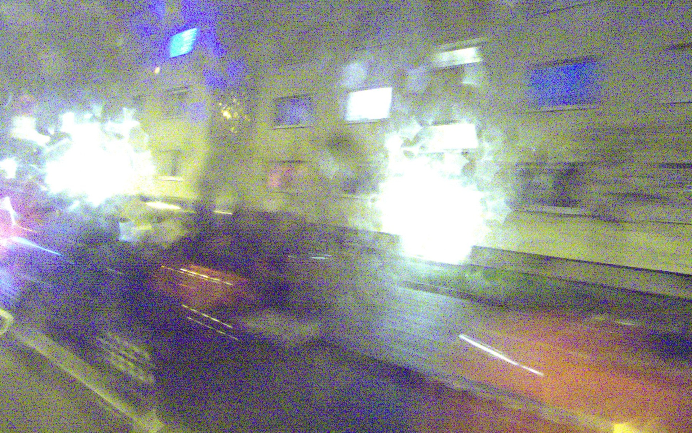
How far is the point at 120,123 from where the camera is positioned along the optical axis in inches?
771

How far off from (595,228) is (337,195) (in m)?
8.48

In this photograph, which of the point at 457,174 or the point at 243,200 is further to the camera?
the point at 243,200

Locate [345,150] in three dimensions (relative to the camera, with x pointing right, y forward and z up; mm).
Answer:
(-94, 13916, 2850)

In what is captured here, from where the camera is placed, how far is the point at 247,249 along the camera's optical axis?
3359mm

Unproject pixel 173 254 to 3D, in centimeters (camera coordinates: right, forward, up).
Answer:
(-128, 262, -20)

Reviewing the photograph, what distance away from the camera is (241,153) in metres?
16.6

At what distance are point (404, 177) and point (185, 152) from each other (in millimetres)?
10457

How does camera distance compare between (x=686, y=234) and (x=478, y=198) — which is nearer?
(x=686, y=234)

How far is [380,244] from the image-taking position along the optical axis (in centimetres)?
1307

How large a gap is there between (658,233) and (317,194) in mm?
10754

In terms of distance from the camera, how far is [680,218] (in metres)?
6.96

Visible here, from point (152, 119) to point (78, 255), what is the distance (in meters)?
17.2

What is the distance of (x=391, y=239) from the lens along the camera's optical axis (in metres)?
12.8

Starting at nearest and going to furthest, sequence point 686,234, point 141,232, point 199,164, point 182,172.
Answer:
point 141,232 < point 686,234 < point 199,164 < point 182,172

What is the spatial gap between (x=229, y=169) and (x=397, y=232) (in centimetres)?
831

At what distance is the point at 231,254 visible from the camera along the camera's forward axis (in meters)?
2.96

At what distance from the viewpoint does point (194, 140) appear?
1549cm

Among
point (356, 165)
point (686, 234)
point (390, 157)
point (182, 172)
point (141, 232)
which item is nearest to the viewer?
point (141, 232)

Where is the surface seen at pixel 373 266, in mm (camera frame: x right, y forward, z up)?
(716, 9914, -1080)

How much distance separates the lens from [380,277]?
27.4 ft

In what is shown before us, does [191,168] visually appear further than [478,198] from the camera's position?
Yes

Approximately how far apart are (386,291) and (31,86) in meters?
37.1
